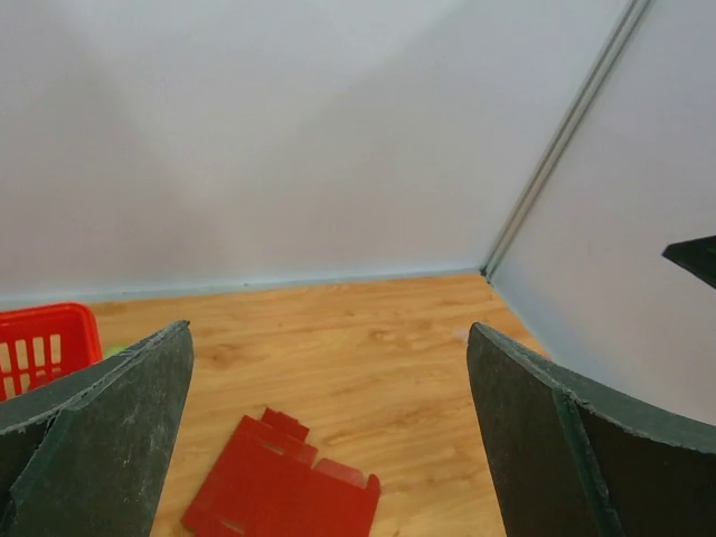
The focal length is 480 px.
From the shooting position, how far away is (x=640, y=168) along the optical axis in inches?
35.98

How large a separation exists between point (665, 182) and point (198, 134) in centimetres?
80.0

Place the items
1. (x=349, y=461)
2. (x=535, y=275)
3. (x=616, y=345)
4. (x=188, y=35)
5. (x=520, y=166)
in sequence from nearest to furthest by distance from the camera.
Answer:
(x=188, y=35)
(x=349, y=461)
(x=616, y=345)
(x=520, y=166)
(x=535, y=275)

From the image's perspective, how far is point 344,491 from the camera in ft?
2.212

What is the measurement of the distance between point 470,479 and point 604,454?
2.474 ft

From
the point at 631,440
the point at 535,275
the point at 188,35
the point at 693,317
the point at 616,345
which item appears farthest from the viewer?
the point at 535,275

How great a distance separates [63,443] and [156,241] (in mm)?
805

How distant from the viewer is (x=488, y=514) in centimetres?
71.6

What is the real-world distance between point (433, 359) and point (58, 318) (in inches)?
25.64

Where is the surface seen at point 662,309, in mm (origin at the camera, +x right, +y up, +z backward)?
(549, -74, -895)

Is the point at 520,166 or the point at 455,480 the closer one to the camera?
the point at 455,480

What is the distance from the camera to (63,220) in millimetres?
726

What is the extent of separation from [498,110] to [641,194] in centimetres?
30.5

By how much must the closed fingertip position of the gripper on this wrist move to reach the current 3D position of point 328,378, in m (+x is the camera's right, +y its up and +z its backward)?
(-0.043, -0.170, -0.678)

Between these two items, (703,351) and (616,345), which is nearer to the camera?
(703,351)

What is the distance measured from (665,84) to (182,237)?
883mm

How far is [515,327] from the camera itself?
1.085m

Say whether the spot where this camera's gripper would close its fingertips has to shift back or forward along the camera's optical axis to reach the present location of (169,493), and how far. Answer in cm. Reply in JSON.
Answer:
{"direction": "forward", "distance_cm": 45.8}

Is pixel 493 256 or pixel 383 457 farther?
pixel 493 256

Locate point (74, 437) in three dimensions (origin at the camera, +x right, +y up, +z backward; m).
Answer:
(-0.047, -0.028, -0.077)

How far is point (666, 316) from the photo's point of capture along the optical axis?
89.0cm

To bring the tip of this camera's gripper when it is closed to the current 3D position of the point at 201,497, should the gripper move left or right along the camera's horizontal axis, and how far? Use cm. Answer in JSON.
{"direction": "left", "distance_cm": 19.4}

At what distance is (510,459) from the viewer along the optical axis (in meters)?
0.113

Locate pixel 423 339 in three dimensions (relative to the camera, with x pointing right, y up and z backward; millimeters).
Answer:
(128, -142, -968)

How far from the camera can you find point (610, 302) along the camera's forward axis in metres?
0.981

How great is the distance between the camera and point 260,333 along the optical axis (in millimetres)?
862

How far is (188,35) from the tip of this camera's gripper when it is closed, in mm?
626
